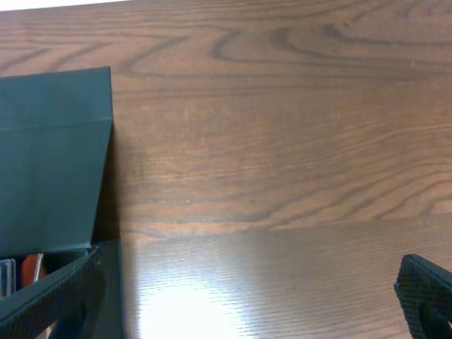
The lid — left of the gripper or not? Yes
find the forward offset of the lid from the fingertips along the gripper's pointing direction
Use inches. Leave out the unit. 10.8
